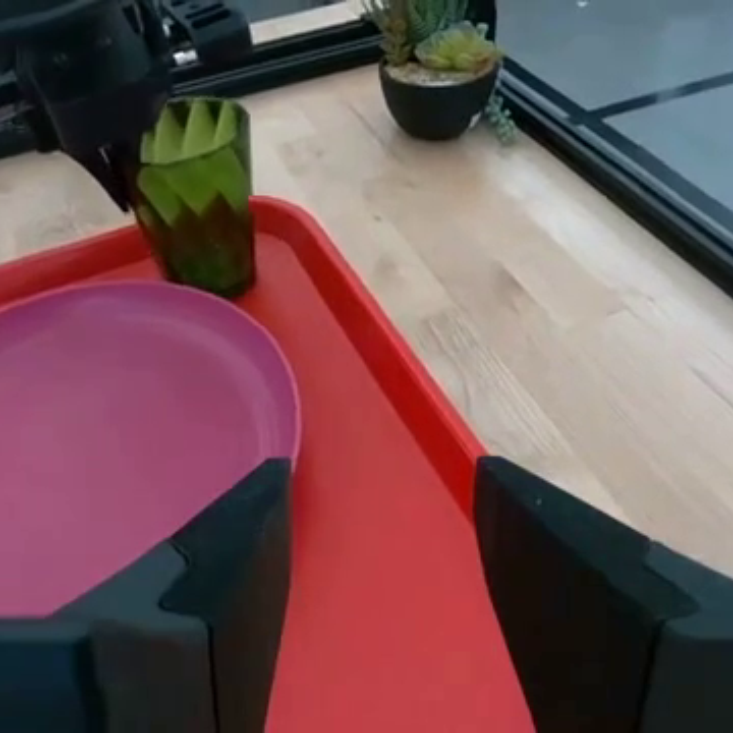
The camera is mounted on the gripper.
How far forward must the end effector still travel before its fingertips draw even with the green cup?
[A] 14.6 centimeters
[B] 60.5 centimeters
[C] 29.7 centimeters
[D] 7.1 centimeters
[C]
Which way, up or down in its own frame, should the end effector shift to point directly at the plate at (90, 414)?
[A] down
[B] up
[A]
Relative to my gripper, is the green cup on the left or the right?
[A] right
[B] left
[B]
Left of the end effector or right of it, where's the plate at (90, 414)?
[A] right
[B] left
[B]
